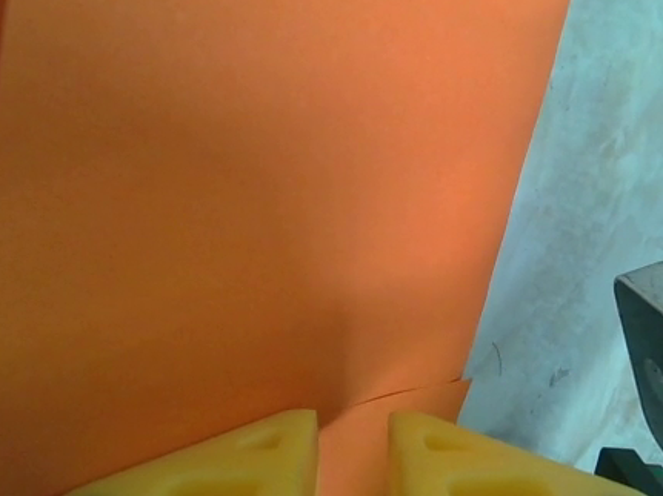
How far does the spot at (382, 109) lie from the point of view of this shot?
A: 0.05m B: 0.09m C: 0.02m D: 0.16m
B
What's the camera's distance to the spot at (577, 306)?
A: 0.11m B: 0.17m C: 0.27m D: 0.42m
B
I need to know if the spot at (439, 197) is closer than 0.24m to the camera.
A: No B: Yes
B
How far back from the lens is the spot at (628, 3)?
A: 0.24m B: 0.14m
B
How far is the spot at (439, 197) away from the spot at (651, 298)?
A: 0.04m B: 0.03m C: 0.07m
A
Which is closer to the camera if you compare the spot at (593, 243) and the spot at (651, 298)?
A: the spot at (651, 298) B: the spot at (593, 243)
A
